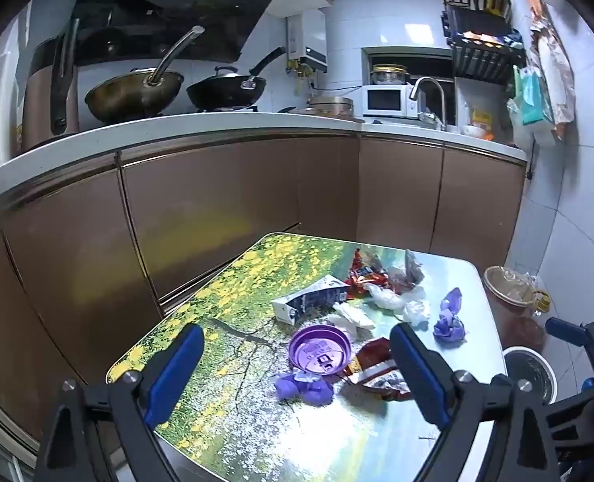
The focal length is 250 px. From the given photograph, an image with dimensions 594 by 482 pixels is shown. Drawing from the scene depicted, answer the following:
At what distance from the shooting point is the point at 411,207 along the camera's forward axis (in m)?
1.197

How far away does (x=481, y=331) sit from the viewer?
317 mm

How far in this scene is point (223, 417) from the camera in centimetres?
22.9

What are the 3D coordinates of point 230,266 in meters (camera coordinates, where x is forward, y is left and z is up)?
(0.567, 0.158, -0.059)

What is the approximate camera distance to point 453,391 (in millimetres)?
58

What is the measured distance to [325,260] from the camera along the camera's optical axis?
56.7cm

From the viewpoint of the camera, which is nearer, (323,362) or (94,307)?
(323,362)

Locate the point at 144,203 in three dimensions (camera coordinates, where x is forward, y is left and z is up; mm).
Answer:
(414, 297, 77)

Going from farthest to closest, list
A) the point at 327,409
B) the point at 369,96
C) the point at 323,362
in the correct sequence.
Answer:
the point at 369,96
the point at 323,362
the point at 327,409

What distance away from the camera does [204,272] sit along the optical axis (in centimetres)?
58.1

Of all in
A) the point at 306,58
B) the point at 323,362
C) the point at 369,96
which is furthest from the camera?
the point at 369,96

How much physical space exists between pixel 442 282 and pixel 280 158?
0.565 meters

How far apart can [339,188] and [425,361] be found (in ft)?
3.614

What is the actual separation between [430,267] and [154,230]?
612mm

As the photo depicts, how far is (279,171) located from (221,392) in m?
0.631

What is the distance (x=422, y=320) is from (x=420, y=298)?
46 millimetres

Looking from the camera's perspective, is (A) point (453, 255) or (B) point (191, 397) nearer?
(B) point (191, 397)

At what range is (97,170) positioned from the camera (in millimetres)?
313

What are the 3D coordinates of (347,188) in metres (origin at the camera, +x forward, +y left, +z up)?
(1.203, -0.253, 0.264)

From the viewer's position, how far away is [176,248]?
0.501 m

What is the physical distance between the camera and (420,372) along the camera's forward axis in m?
0.075

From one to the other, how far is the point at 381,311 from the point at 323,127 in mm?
737

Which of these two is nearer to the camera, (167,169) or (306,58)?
(167,169)
